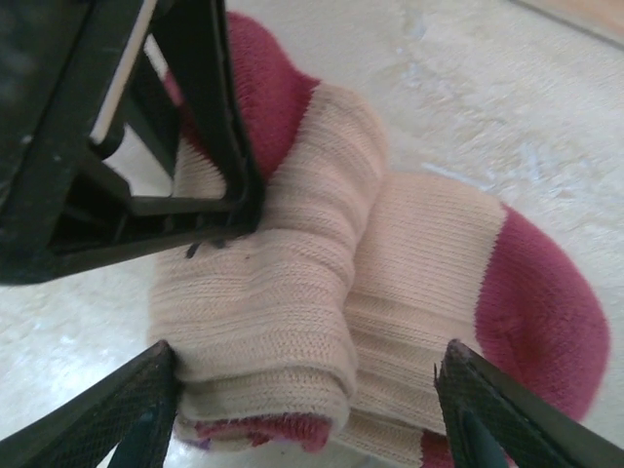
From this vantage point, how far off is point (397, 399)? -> approximately 10.7 cm
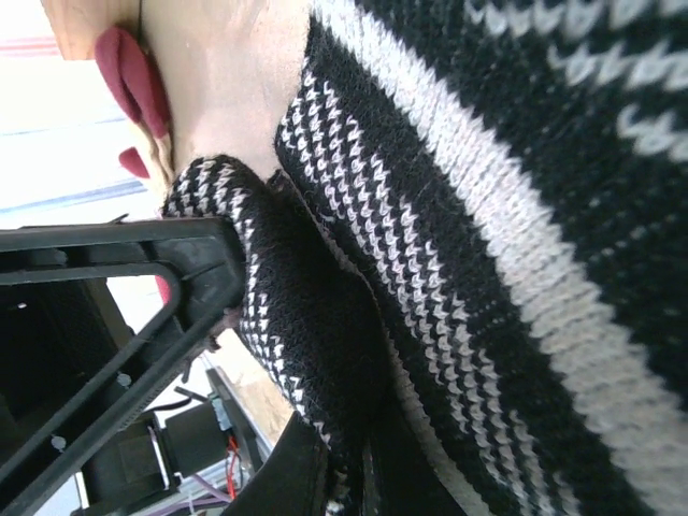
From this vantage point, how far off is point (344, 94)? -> approximately 7.2 cm
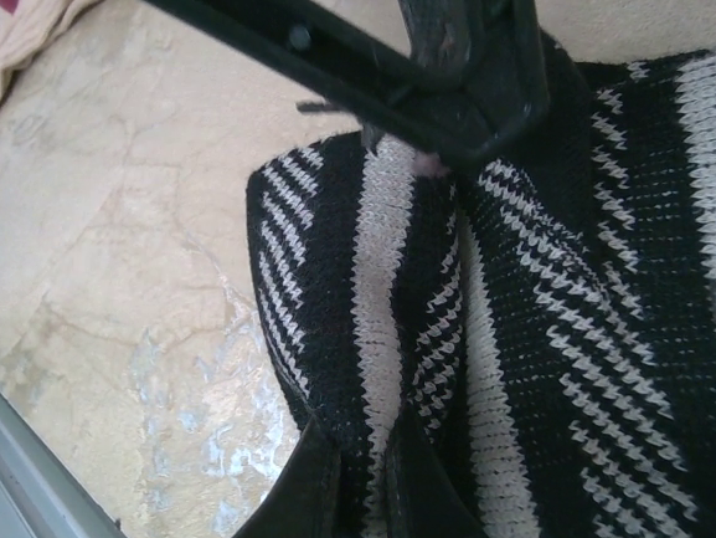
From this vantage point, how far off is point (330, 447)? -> approximately 7.3 cm
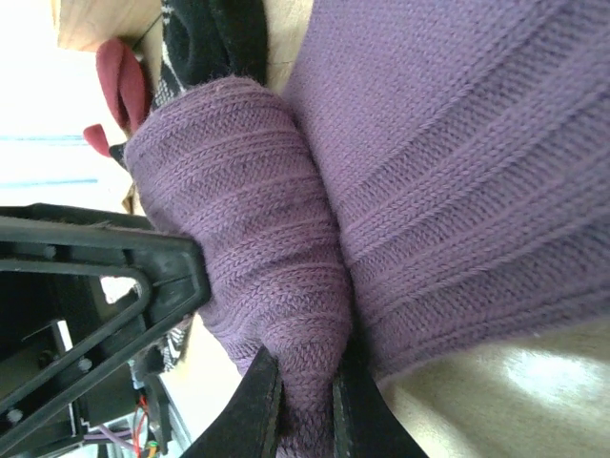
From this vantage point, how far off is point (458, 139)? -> approximately 6.3 cm
